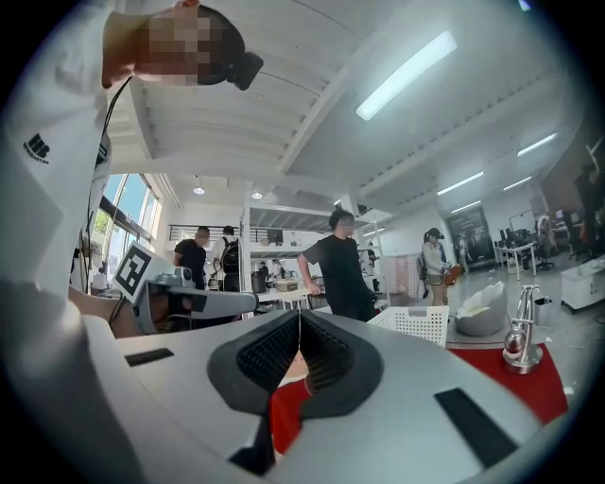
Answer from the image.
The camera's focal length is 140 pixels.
Can you tell if the point at (364, 195) is more than 1.6 m away from the camera? Return a boolean.
Answer:
true
For the point at (222, 220) and the point at (349, 152), how much farther from the camera is the first? Give it in m.
Answer:
4.8
Tell me the distance from the viewpoint to the point at (230, 167). Give it in m.
Answer:
1.9
How far is the point at (340, 171) from me, looking through this camera? Give it in m.
Answer:
2.6
The point at (339, 225) to the point at (230, 167), how far? Give it in m.
Answer:
1.8
what depth is the point at (339, 225) at
Give it in m.
Answer:
1.4
